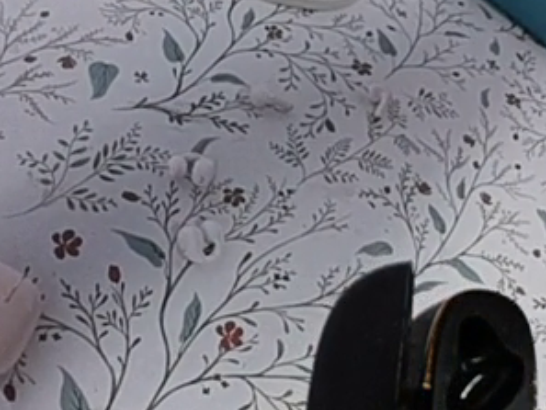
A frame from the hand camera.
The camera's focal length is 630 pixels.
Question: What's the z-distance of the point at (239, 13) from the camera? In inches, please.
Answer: The depth is 18.4 inches.

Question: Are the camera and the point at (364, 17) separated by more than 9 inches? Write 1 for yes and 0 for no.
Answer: 1

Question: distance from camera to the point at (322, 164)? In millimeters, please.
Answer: 411 millimeters from the camera.

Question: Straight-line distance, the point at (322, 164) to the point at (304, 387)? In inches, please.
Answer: Best guess: 6.1 inches.

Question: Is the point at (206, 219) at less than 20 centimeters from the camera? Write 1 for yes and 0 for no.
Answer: 0

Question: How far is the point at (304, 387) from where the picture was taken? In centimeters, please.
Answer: It's about 31.8 centimeters away.

